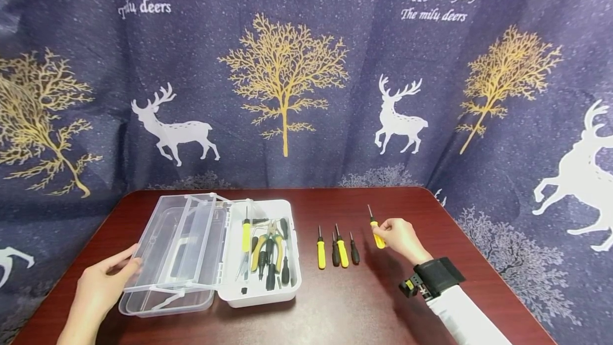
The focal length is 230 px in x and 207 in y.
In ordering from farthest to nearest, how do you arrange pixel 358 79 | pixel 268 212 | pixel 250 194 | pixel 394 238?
1. pixel 250 194
2. pixel 268 212
3. pixel 358 79
4. pixel 394 238

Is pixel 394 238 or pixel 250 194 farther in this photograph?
pixel 250 194

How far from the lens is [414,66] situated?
1.911 feet

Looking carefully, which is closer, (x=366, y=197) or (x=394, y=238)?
(x=394, y=238)

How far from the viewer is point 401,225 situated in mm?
489

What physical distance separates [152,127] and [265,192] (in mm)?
370

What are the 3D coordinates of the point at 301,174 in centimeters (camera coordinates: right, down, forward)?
(-1.6, 0.9, 76.2)

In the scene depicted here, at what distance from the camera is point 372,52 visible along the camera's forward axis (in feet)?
1.79

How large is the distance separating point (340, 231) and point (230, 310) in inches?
12.91

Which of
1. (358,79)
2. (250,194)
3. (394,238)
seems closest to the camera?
(394,238)

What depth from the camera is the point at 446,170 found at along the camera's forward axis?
0.82 meters

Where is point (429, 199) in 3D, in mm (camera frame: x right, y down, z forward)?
(426, 104, 797)

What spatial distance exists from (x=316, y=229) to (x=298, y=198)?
0.15m

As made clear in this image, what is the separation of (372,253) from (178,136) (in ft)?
1.97

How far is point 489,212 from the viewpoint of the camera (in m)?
0.61

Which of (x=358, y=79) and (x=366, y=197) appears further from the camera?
(x=366, y=197)

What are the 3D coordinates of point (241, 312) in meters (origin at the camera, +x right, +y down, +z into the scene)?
(-0.131, 0.314, 0.465)

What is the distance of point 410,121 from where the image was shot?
0.68 m

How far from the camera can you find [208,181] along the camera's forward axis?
2.420 ft

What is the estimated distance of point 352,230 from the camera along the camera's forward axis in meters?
0.65

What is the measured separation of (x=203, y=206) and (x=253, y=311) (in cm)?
28.8

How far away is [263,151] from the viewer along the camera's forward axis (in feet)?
2.26

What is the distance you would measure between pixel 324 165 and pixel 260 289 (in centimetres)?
41.9
